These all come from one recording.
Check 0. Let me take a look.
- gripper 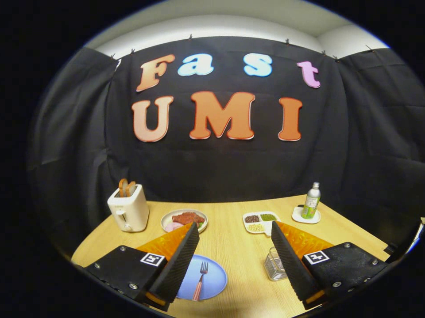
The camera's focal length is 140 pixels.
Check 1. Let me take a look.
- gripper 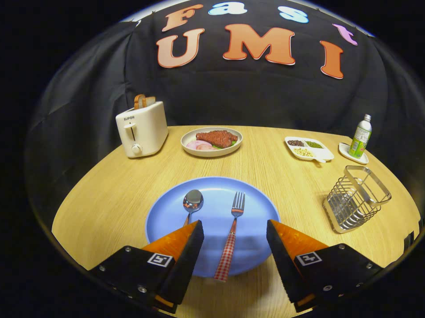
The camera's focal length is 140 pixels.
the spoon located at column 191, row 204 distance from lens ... 23.6 centimetres
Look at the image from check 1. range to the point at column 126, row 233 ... 19.1 centimetres
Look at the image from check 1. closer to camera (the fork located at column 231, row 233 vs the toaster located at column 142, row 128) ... The fork
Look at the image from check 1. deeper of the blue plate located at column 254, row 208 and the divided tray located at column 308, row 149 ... The divided tray
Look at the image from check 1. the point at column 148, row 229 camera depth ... 17.7 centimetres
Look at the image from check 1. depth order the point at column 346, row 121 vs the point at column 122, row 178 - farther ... The point at column 346, row 121
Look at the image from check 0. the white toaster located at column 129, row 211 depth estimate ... 42.4 centimetres
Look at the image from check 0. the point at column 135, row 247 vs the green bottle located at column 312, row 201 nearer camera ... The point at column 135, row 247
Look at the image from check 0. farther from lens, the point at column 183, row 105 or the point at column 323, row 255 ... The point at column 183, row 105
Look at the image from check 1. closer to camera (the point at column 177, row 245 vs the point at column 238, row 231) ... The point at column 177, row 245
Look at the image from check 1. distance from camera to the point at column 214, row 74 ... 59.6 centimetres
